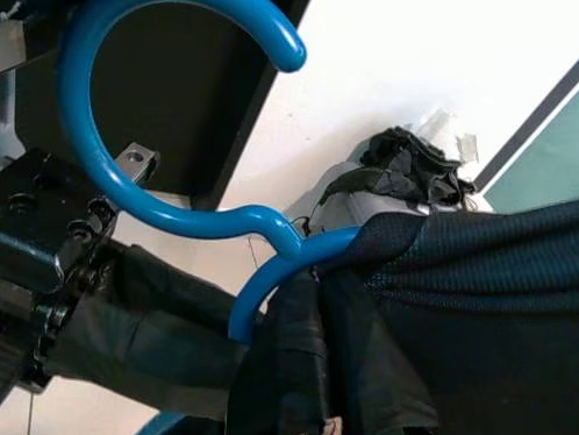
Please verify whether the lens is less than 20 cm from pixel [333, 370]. Yes
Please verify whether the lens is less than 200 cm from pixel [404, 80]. Yes
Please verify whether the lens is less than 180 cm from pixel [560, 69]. Yes
